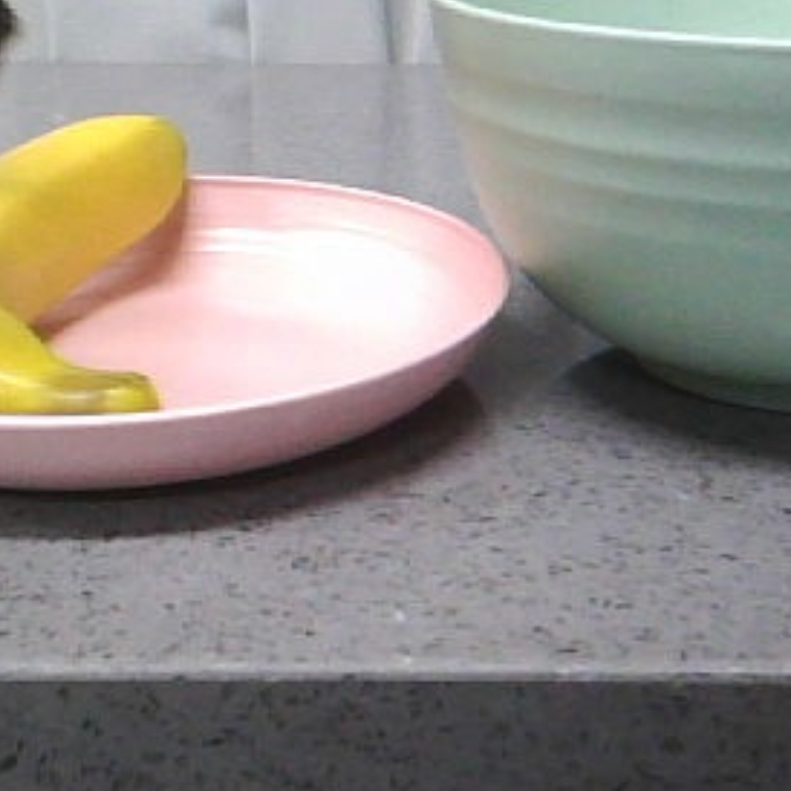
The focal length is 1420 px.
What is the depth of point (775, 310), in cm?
30.1
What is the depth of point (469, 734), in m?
0.26
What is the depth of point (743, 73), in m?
0.27
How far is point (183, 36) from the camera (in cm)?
83.0
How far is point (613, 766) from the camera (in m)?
0.26
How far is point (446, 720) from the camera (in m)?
0.25
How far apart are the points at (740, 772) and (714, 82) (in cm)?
13.1
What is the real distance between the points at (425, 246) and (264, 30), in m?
0.46
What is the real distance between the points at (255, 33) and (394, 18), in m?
0.08
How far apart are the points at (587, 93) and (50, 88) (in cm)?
62.9
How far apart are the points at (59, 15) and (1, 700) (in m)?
0.67
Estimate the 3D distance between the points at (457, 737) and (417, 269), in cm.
19.9
